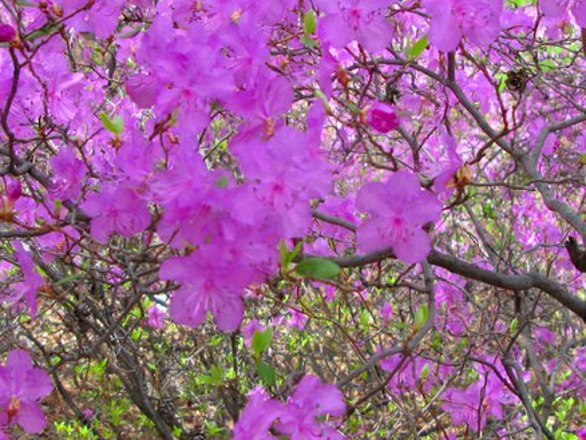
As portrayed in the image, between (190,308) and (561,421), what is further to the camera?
(561,421)

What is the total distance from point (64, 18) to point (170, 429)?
133cm

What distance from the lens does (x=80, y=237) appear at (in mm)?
1462

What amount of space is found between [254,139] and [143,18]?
658mm

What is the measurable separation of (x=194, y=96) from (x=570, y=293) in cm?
84

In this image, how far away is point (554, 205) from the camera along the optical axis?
1.50m

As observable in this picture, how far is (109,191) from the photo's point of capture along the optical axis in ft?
4.36

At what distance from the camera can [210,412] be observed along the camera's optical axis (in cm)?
338

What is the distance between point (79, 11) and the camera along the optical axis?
4.16ft

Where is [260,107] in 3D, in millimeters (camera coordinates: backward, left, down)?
(-1197, 43, -149)

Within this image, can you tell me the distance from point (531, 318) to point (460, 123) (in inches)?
82.7

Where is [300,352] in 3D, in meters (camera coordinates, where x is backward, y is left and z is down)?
(-2.79, -0.02, 0.39)

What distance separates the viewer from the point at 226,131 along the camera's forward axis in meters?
2.22

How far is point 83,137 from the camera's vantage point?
180cm

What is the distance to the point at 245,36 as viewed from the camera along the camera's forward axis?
120cm

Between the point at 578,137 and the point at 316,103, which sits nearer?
the point at 316,103

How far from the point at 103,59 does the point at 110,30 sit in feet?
1.88

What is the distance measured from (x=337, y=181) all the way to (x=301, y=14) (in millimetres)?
1159

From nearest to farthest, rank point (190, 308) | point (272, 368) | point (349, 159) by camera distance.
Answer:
point (190, 308) < point (272, 368) < point (349, 159)

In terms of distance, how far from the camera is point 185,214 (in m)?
1.11

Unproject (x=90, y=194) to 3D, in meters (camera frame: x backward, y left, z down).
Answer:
(-1.46, 0.32, -0.04)

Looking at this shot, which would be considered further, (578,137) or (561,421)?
(561,421)

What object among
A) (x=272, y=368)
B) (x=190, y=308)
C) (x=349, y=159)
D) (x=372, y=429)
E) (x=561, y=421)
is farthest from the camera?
(x=561, y=421)
